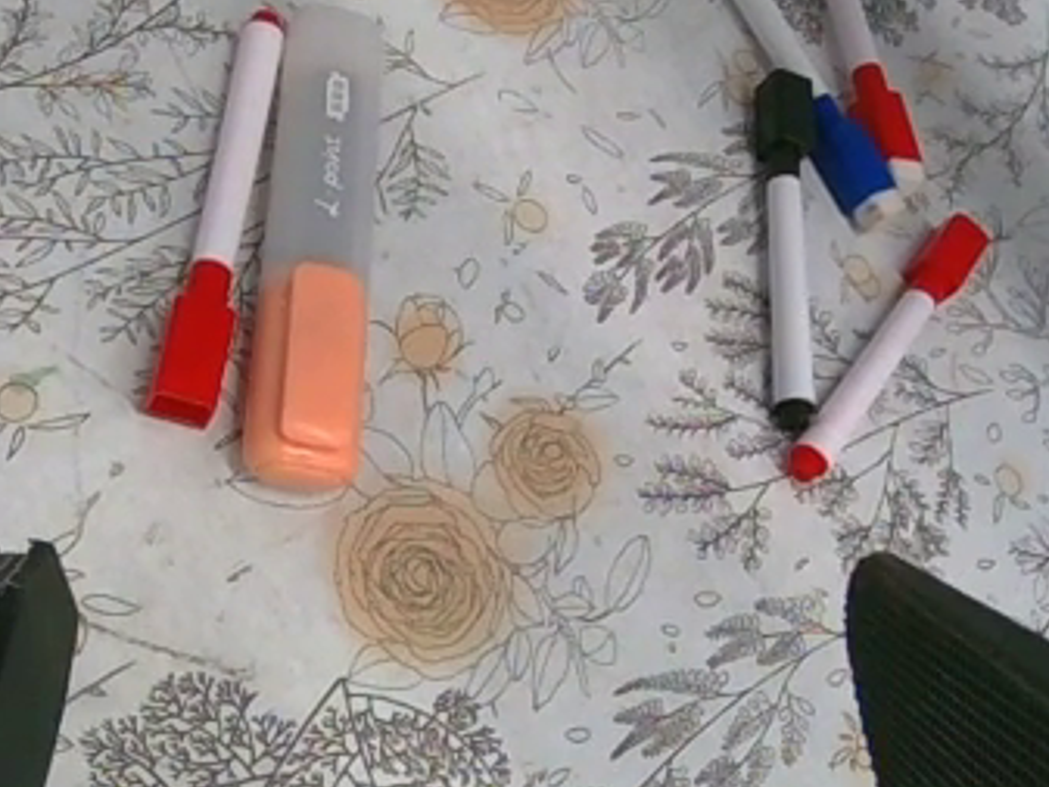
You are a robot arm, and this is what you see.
Operator: Suppose the orange highlighter at pixel (303, 377) was accidentally set down in the red-capped marker at pixel (954, 247)'s spot. To return it, should it go left or right in this view?
Robot: Left.
Operator: For someone standing behind the camera and looking the same way, is the orange highlighter at pixel (303, 377) to their left or right?
Robot: Left.
Operator: Between the red-capped marker at pixel (954, 247) and the image centre, which has the larger pixel x-coordinate, the object or the centre?
Robot: The object.
Operator: Would the red-capped marker at pixel (954, 247) have a smaller row number than the orange highlighter at pixel (303, 377) in an image array where row 0 is the top?
Robot: Yes.
